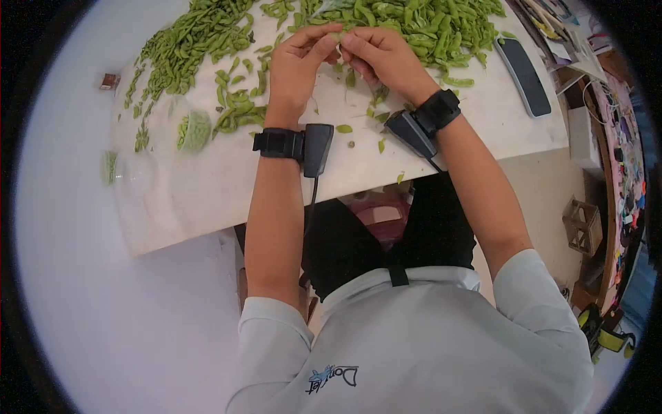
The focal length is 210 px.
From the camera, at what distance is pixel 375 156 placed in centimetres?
28.1

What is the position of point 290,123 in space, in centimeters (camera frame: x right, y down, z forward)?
(-6.0, -11.2, 23.4)

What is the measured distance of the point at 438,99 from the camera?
0.19 meters

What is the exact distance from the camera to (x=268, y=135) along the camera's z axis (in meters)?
0.23

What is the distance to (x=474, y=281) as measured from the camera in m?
0.38

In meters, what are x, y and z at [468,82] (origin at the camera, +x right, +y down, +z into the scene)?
(0.197, -0.206, 0.230)

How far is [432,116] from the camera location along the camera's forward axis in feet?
0.69

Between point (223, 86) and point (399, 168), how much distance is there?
0.33 metres

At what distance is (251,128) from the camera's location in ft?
0.96

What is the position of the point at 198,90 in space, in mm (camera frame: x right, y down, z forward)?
(-270, -243, 284)

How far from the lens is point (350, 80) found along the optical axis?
25.7cm

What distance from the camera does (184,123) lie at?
287 mm

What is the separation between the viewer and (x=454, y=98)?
19.0 cm
